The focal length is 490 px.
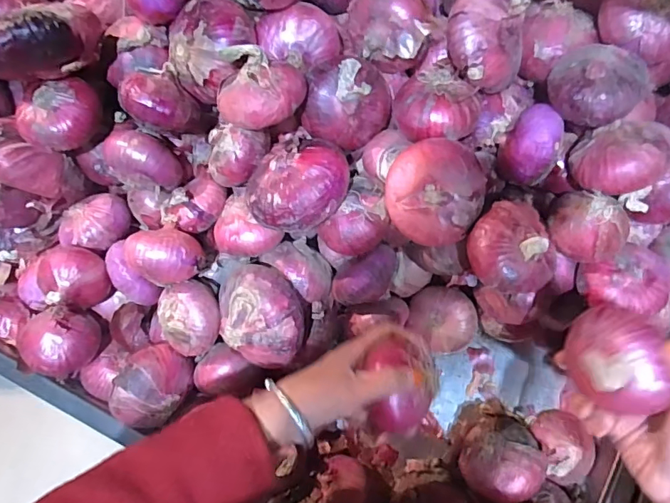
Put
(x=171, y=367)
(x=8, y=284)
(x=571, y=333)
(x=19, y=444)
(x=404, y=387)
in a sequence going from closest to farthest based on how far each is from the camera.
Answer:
1. (x=404, y=387)
2. (x=571, y=333)
3. (x=171, y=367)
4. (x=8, y=284)
5. (x=19, y=444)

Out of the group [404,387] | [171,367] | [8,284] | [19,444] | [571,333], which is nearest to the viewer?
[404,387]

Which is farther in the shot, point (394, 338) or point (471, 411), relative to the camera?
point (471, 411)

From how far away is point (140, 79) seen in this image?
44.8cm

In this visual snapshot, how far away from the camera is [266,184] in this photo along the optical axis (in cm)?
42.8

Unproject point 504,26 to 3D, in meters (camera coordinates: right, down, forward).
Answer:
(0.150, -0.199, 0.429)

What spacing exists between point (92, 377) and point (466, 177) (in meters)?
0.43

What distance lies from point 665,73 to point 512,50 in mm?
162

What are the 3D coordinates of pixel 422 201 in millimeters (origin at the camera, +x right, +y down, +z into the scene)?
(77, -44, 425)

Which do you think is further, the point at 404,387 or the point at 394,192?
the point at 394,192

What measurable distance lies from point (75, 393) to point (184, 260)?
0.20 metres

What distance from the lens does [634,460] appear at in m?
0.39

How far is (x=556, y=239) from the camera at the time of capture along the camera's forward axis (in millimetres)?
441

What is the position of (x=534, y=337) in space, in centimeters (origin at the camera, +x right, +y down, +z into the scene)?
(22.8, 9.8, 55.5)

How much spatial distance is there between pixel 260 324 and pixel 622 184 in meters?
0.33

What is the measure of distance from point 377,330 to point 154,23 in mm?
375

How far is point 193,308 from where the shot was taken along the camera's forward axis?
0.46 meters

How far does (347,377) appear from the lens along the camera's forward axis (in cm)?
37.4

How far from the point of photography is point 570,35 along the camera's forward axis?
0.45m

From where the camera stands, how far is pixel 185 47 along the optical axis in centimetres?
46.3

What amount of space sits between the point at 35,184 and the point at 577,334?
537 mm

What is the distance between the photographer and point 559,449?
0.50 meters

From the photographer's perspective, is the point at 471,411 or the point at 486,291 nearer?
the point at 486,291
